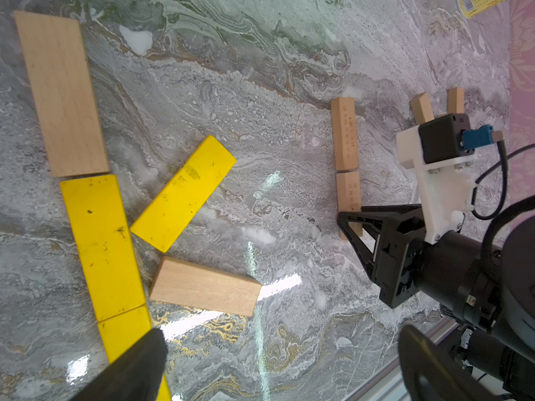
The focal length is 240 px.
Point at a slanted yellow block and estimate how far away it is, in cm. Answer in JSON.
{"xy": [183, 192], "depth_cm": 18.6}
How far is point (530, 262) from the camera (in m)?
0.109
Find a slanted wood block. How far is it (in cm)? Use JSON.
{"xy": [206, 285], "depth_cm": 19.8}
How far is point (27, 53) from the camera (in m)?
0.139
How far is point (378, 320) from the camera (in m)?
0.339
